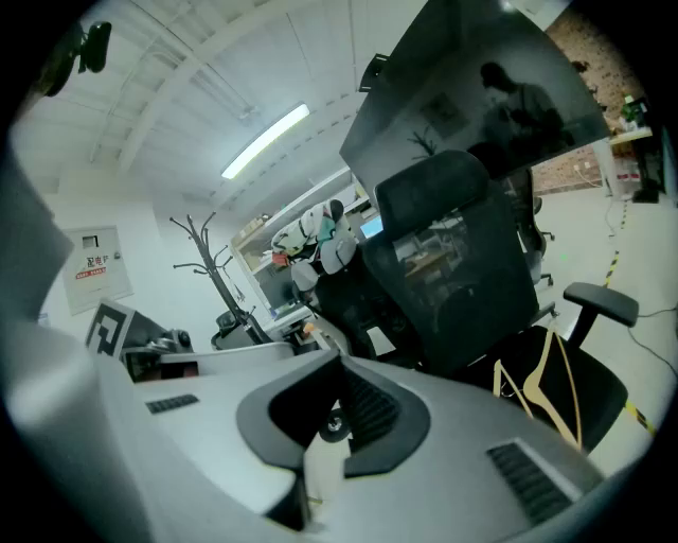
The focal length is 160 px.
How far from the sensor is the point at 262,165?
7.336 feet

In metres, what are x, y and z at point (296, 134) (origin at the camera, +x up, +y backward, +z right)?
(2.070, -1.967, -0.635)

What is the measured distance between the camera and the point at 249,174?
2235 millimetres

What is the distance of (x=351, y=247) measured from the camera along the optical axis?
531mm

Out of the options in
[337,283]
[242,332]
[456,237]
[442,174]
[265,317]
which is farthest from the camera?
[265,317]

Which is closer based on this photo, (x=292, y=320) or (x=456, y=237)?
(x=456, y=237)

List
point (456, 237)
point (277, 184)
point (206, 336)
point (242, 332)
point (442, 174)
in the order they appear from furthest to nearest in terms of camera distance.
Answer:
point (277, 184), point (242, 332), point (206, 336), point (456, 237), point (442, 174)

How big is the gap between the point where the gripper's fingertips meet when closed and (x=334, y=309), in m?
0.733

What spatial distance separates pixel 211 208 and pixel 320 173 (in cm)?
200.6

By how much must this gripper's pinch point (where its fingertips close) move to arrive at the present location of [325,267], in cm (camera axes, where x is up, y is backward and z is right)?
(6.0, -42.0, -3.3)

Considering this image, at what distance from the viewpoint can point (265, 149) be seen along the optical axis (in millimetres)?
1923

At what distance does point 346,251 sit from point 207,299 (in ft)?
5.236

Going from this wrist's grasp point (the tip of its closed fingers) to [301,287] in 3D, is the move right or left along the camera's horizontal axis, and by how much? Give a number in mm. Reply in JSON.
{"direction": "left", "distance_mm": 126}

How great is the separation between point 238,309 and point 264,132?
5.433 ft

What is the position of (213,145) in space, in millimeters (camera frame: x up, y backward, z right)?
(1480, -1325, -1482)

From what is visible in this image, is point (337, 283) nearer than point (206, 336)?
Yes

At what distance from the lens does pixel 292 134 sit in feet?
6.343

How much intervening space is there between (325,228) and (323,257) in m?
0.095

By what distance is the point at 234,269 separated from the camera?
2.031 metres

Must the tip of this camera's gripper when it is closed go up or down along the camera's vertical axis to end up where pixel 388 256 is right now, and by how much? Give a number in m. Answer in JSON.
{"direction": "up", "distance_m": 0.094}

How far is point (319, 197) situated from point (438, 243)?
6.858 ft

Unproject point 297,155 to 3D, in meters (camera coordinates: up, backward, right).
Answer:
(1.933, -2.320, -0.685)

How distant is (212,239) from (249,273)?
0.721 metres

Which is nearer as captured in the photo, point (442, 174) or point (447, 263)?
point (442, 174)

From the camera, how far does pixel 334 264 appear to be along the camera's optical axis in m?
0.510

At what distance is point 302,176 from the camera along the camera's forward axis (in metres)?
2.543

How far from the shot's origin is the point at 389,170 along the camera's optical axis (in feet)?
2.696
